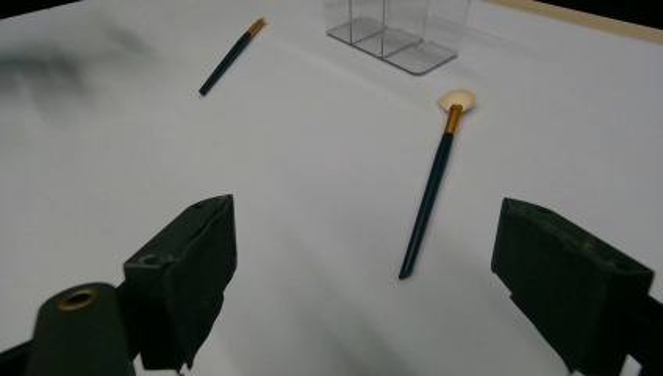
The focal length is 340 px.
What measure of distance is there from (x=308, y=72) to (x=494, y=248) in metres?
0.249

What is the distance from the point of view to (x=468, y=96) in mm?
246

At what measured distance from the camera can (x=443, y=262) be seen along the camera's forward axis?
6.57 inches

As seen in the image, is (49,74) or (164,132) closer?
(164,132)

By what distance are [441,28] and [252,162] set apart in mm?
183

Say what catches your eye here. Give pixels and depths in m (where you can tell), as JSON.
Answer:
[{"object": "fan-tipped brush", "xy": [437, 184], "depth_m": 0.199}, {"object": "clear plastic organizer", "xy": [399, 25]}, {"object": "thin-tipped brush", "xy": [233, 58], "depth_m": 0.332}]

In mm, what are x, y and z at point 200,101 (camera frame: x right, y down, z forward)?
(-111, -74, 288)

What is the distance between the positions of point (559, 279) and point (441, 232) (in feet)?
0.345

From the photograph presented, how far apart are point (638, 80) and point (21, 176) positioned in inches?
18.20

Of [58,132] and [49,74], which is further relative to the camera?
[49,74]

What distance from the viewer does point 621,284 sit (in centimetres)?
6.2

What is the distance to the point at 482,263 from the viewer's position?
165 mm

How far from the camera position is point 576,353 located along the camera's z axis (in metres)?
0.070

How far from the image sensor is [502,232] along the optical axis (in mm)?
93

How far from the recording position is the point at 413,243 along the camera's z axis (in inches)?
6.82

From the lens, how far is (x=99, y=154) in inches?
9.81

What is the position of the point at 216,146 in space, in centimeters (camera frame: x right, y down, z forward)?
(-8.2, -3.0, 24.4)

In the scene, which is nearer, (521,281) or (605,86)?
(521,281)
